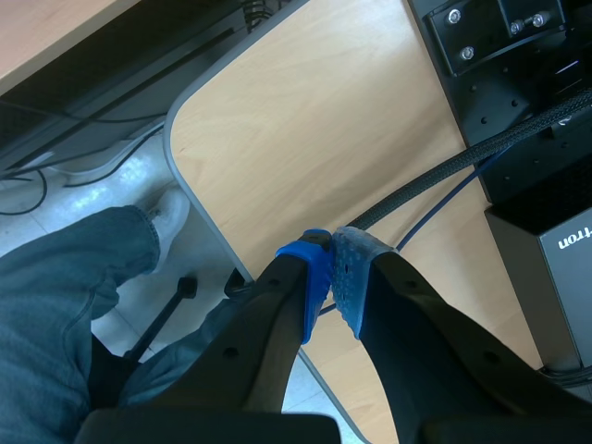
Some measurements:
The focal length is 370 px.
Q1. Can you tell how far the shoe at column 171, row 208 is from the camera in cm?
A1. 96.6

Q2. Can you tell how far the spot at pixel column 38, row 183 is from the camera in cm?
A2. 94.9

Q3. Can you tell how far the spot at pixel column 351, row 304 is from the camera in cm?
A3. 11.6

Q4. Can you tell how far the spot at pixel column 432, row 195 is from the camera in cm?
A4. 34.4

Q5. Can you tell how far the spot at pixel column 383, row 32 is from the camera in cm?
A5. 29.7

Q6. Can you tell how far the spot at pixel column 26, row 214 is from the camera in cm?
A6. 99.7

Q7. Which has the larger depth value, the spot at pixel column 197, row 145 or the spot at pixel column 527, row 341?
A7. spot at pixel column 527, row 341

